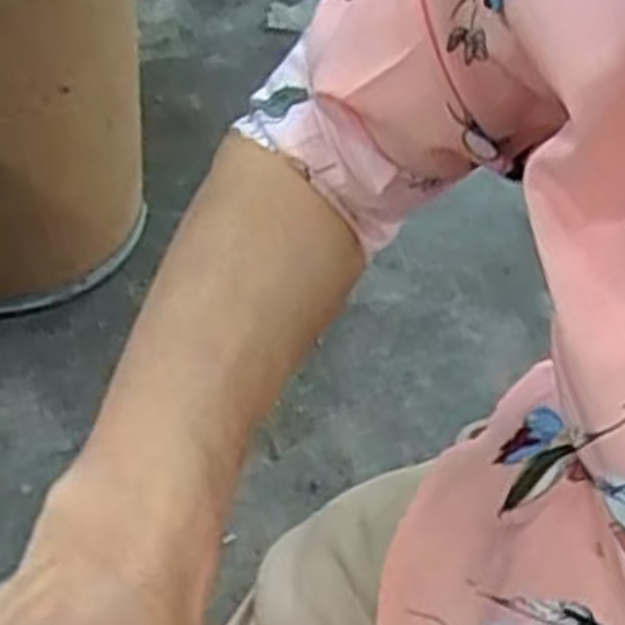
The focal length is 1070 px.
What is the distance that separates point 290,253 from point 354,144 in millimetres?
41

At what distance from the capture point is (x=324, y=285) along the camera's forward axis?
0.350 metres

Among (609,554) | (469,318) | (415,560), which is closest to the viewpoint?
(609,554)

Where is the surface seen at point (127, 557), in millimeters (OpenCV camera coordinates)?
(-46, 61, 264)

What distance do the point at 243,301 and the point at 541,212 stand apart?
0.108 m

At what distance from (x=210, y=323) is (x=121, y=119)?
3.234ft

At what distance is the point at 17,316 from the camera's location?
1.359m

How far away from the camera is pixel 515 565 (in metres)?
0.412

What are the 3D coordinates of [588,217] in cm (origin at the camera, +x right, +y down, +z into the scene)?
(6.5, -2.2, 25.3)

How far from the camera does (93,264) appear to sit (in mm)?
1398

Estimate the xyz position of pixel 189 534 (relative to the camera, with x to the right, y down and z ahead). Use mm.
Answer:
(-32, 57, 275)

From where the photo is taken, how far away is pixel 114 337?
136.9 centimetres

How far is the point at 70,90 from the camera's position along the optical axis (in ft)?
3.850

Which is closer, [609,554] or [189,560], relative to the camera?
[189,560]

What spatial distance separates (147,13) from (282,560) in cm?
146.6

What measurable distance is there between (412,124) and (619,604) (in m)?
0.187

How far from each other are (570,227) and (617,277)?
22 millimetres

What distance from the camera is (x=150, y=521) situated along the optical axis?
0.272 m

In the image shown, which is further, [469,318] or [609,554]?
[469,318]

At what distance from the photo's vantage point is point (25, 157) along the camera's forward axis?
1207 mm

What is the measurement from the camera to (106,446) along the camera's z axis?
0.951 feet

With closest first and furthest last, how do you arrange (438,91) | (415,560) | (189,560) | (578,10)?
(578,10), (189,560), (438,91), (415,560)

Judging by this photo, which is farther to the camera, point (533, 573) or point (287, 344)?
point (533, 573)
